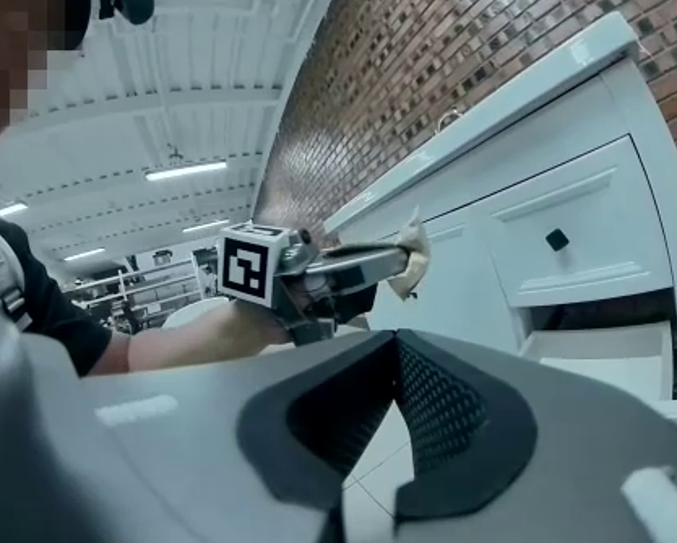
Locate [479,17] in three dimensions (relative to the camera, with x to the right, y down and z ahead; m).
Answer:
(0.463, -0.890, 0.473)

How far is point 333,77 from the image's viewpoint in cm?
140.0

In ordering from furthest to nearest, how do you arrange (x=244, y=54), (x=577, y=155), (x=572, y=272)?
(x=244, y=54), (x=572, y=272), (x=577, y=155)

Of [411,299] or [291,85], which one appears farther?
[291,85]

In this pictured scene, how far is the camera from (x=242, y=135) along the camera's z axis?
3.144m

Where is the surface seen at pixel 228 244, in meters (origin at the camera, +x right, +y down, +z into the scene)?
(-0.110, -0.023, 0.243)

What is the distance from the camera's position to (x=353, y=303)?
11.92 inches

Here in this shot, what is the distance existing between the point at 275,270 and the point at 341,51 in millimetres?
1726

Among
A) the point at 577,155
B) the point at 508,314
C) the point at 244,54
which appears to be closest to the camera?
the point at 577,155

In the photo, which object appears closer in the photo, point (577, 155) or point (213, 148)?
point (577, 155)

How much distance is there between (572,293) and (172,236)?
5898mm

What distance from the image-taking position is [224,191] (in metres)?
4.274

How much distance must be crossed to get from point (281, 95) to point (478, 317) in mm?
2891

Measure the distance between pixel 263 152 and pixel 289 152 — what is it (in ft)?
4.126

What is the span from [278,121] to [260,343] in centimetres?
308.0

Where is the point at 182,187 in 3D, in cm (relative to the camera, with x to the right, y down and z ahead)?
(-271.3, -127.1, 384.9)

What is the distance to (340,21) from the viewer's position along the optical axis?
3.690 ft

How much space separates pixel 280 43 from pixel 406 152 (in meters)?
1.946

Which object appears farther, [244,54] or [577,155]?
[244,54]

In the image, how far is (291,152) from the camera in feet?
8.318

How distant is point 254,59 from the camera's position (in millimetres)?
1902

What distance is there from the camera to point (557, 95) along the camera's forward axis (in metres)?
0.189

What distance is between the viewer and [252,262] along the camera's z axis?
0.788 ft
